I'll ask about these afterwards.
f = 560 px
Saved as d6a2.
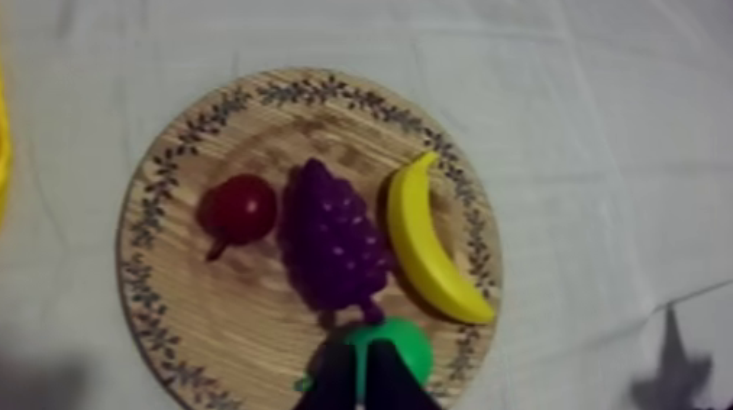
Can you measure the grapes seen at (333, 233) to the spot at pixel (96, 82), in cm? 23.5
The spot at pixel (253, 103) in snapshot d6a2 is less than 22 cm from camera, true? No.
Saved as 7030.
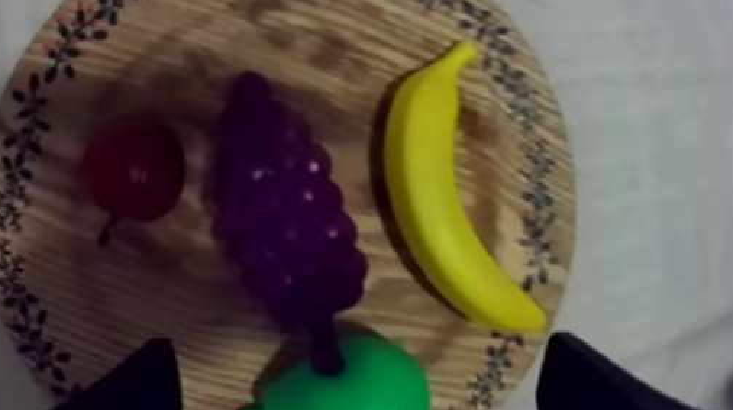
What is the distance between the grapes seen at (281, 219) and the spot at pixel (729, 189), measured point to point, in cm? 33.5
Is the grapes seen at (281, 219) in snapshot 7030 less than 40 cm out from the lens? Yes.
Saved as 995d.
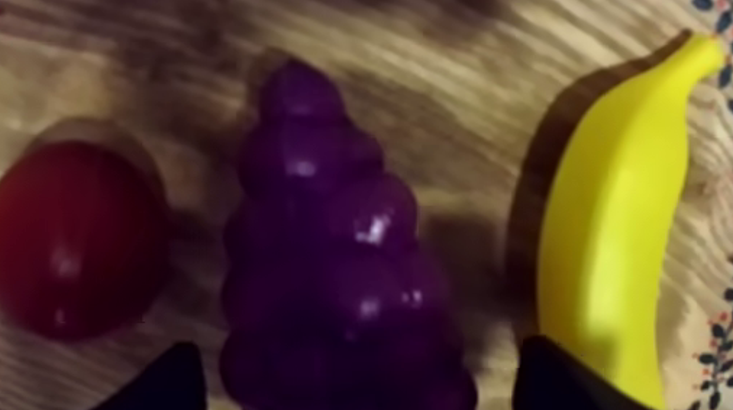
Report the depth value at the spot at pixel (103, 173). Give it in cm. 11.3
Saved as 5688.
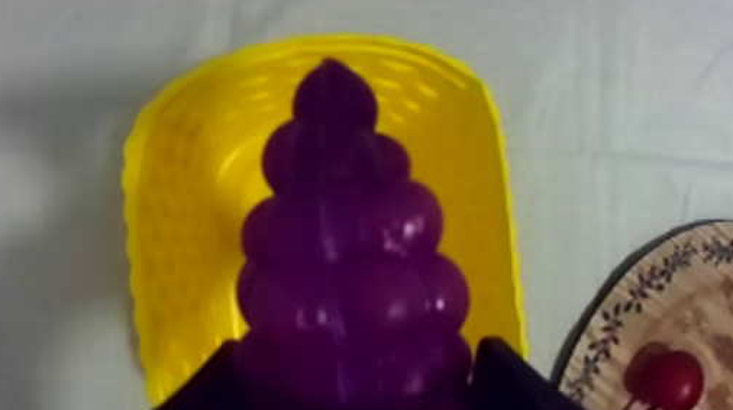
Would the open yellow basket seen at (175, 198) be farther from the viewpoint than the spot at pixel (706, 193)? No.
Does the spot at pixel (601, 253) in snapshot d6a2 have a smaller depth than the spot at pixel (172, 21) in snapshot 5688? No.
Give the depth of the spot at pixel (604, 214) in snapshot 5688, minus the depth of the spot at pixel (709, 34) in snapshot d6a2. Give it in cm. -47.0
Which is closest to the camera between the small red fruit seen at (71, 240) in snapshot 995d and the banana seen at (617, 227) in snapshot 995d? small red fruit
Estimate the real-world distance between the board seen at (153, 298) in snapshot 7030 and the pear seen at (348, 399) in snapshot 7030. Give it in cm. 11.5
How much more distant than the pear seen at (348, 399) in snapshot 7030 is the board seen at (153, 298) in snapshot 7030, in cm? 3.6
